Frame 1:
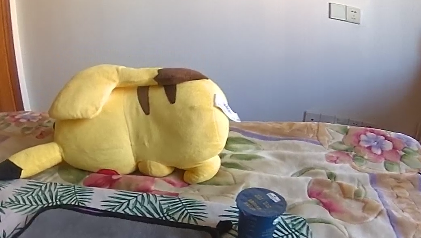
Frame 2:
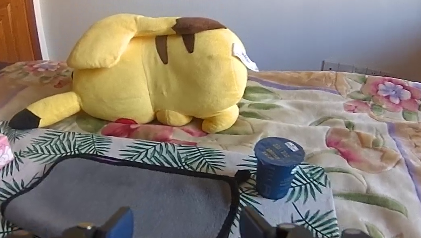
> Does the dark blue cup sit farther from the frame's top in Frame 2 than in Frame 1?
no
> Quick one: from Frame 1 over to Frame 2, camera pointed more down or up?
down
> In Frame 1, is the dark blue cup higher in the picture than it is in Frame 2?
no
